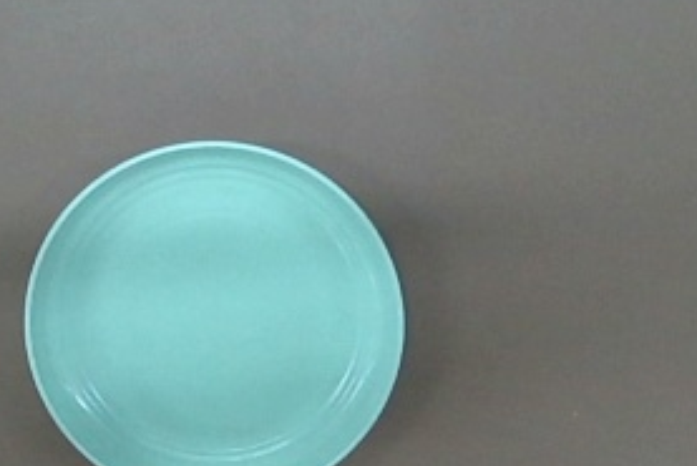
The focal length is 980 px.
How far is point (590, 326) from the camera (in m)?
0.536
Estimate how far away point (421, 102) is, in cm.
50.6
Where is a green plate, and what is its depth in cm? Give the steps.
Location: (212, 308)
Edge pixels: (47, 406), (380, 240)
Apparent span = sqrt((380 - 47)**2 + (406 - 240)**2) = 372 px
True span ~ 19.5 cm
Distance from the camera = focal length * true span / apparent span = 980 * 19.5 / 372 = 51.4 cm
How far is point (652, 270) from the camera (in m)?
0.528
